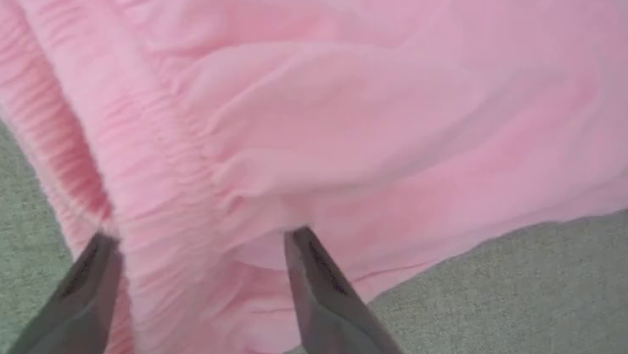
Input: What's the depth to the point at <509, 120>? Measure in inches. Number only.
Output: 5.7
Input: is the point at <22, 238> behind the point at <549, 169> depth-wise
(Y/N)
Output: N
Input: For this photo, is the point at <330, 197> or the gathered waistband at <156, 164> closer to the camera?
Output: gathered waistband at <156, 164>
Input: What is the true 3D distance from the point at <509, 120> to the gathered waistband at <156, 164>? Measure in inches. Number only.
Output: 4.4
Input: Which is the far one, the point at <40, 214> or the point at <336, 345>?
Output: point at <40, 214>
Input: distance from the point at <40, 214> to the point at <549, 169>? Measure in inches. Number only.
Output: 6.1
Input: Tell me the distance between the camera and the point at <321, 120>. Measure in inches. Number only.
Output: 4.2
